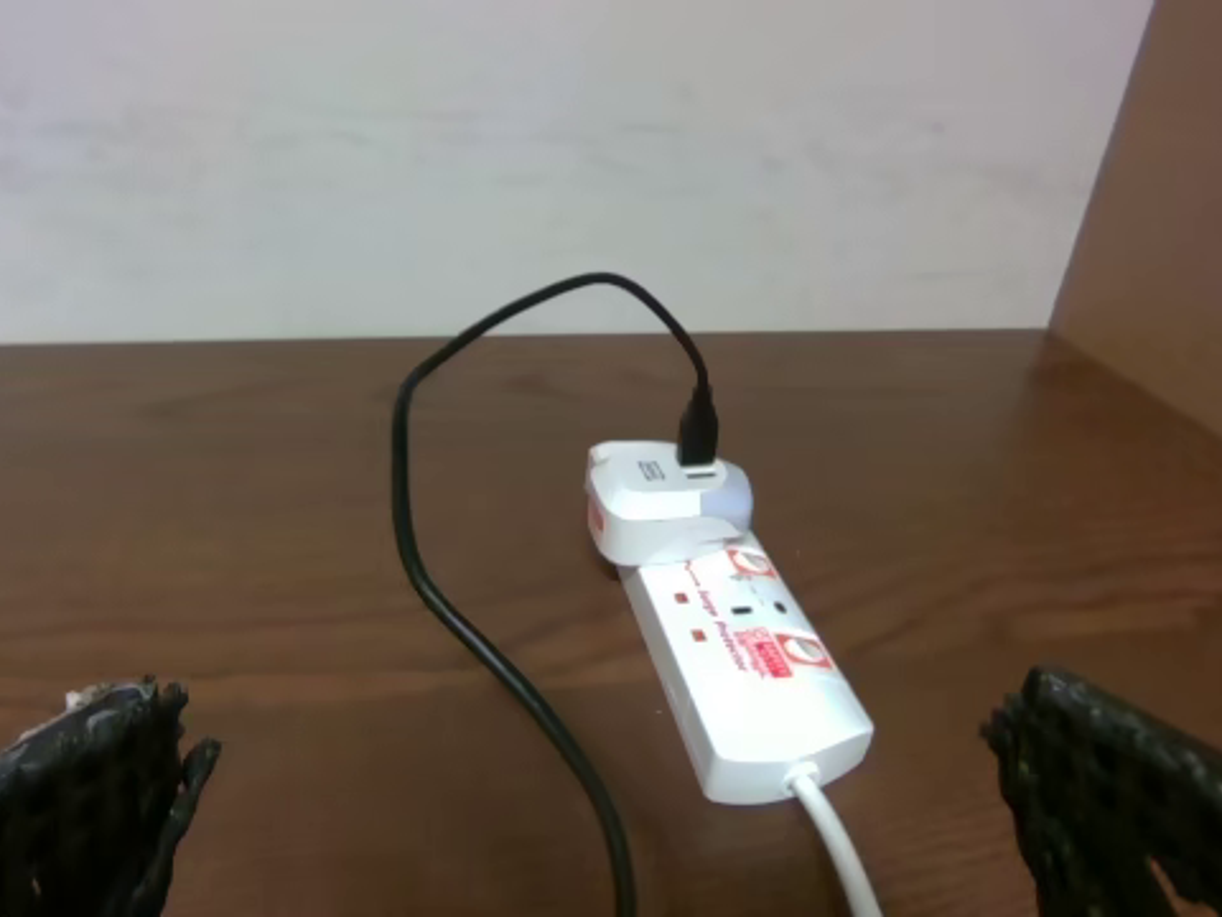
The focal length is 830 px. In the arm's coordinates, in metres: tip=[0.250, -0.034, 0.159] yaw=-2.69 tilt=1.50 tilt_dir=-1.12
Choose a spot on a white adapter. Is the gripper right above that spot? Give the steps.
White adapter: at (663, 490)
Spot straight below the gripper: below the image
Gap right in the image ≈ 0.039 m
Gap up in the image ≈ 0.232 m
Image right, in the arm's axes = (cos(yaw), sin(yaw)) = (cos(-2.69), sin(-2.69)) = (-0.900, -0.436)
Image up, in the arm's axes = (-sin(yaw), cos(yaw)) = (0.436, -0.900)
Move = gap right * image right + gap up * image up = 0.039 * (-0.900, -0.436) + 0.232 * (0.436, -0.900) = (0.066, -0.226) m
New position = tip + move = (0.250, -0.034) + (0.066, -0.226) = (0.316, -0.260) m
Length of the move = sqrt(0.066^2 + (-0.226)^2) = 0.235 m
Lined up (within 0.02 m)? 0.235 >= 0.02, so no
